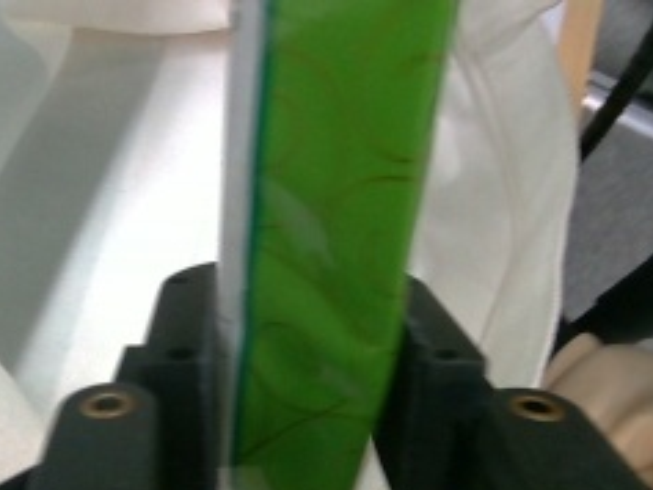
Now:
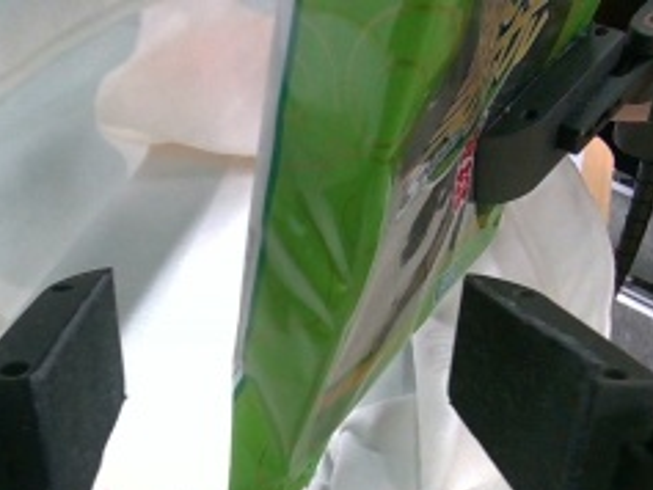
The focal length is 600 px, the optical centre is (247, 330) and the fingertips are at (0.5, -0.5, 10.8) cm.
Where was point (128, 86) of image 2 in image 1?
out of view
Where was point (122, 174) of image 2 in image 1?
[43, 75]
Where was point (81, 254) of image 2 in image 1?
[13, 177]
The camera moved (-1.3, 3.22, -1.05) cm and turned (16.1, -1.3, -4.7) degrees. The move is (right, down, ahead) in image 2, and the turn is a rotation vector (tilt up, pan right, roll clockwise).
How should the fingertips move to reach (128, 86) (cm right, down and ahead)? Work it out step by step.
Same point in image 1: out of view, so can't triangulate
Depth by eye: about 25.1 cm
Right of the camera = (x - centre x) * depth / focal length = (128 - 247) * 25.1 / 600 = -5.0 cm
Down from the camera = (y - centre y) * depth / focal length = (86 - 330) * 25.1 / 600 = -10.2 cm
From the fingertips = (right, down, depth) - fingertips = (-5.0, -10.2, 25.1) - (0.5, -0.5, 10.8) = (-5.5, -9.7, 14.3) cm
Between the fingers? no
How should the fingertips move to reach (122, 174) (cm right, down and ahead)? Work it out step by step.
Same point in image 1: (43, 75)
Lens distortion: small
With the camera's turn undone = (43, 75) rotated by (-16.1, 1.3, 4.7) degrees = (86, 244)
Parallax in y = 244 - 174 = 70 px
Pixels from centre = 244 - 330 = -86 px
Depth = (focal length * move down - pixels from centre * move ahead) / parallax = (600 * 3.22 - (-86) * (-1.05)) / 70 = (1932 - 90.3) / 70 = 1841.7 / 70 = 26.3 cm
Right of the camera = (x - centre x) * depth / focal length = (122 - 247) * 26.3 / 600 = -5.5 cm
Down from the camera = (y - centre y) * depth / focal length = (174 - 330) * 26.3 / 600 = -6.8 cm
From the fingertips = (right, down, depth) - fingertips = (-5.5, -6.8, 26.3) - (0.5, -0.5, 10.8) = (-6.0, -6.3, 15.5) cm
Between the fingers? no
